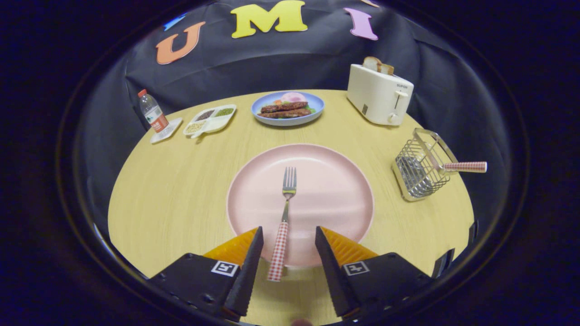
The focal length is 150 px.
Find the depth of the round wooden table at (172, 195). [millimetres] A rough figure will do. 206
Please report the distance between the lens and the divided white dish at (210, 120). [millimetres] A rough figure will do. 349
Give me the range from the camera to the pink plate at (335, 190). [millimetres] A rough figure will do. 206
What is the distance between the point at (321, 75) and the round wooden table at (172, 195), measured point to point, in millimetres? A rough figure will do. 759
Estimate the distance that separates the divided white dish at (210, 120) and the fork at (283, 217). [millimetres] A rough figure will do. 365
